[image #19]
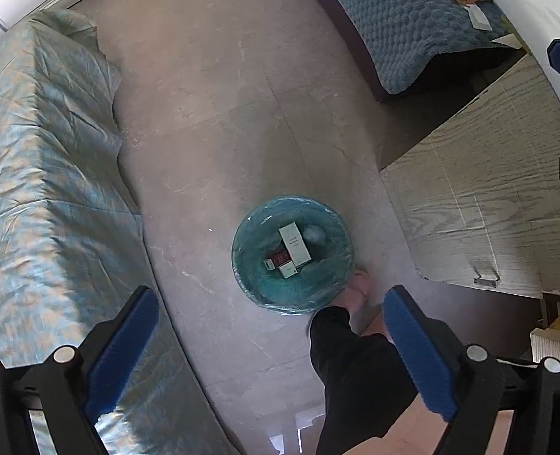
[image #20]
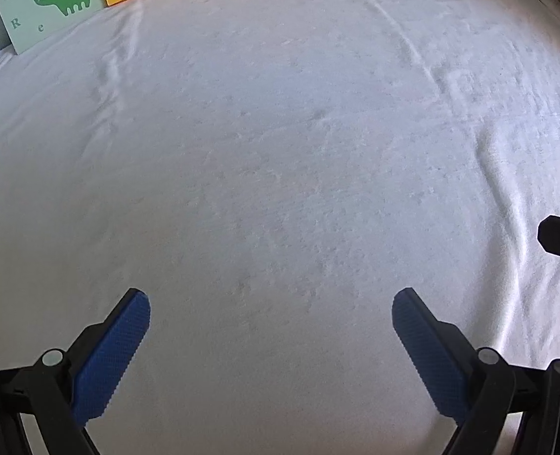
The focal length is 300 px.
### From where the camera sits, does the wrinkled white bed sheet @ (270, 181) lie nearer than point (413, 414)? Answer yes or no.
no

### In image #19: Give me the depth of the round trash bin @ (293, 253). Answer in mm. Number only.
741

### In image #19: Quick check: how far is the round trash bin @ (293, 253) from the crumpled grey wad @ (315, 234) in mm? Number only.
75

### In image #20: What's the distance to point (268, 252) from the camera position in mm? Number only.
201

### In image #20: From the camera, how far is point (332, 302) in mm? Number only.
187

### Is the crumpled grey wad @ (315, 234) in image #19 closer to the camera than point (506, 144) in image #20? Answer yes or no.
no

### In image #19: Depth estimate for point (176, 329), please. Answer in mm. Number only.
828

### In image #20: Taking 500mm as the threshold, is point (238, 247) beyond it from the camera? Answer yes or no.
no

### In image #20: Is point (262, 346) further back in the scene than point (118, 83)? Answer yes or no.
no

